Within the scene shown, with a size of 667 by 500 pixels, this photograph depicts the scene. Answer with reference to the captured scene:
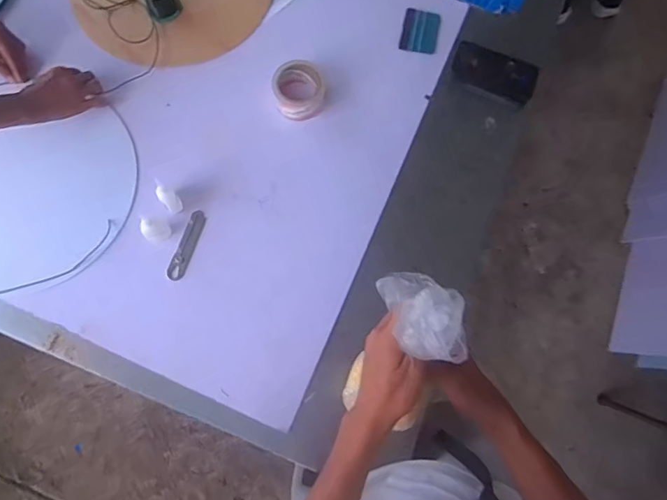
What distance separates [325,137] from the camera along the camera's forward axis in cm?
87.9

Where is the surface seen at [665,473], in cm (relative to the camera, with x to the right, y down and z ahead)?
(98.6, 66.5, 143.4)

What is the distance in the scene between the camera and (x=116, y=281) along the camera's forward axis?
81.0 cm

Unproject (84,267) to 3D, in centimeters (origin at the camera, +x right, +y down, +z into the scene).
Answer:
(-44.0, 3.1, 82.0)

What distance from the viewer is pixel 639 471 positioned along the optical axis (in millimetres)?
1473

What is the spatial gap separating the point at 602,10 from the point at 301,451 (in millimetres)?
1979

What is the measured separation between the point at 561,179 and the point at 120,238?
147.3 cm

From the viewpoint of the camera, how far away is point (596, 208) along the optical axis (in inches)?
66.29

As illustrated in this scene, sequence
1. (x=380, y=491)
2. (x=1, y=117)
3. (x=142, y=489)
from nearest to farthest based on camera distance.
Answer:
(x=380, y=491) < (x=1, y=117) < (x=142, y=489)

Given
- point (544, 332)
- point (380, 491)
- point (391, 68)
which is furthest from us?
point (544, 332)

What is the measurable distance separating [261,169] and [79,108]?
350 millimetres

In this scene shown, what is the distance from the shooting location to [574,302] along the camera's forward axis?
153.7cm

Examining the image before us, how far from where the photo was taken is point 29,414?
4.851ft

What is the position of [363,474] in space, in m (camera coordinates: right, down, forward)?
(0.029, 0.216, 0.453)

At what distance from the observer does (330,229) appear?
34.37 inches

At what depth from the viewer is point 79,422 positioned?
1466mm

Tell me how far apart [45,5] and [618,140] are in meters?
1.744

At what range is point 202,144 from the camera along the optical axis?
86.6 cm

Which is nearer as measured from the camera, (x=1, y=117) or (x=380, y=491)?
(x=380, y=491)

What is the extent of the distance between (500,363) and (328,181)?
41.81 inches

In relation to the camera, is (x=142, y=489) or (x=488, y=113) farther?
(x=142, y=489)

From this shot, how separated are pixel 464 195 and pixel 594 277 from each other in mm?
1029

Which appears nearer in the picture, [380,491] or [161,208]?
[380,491]
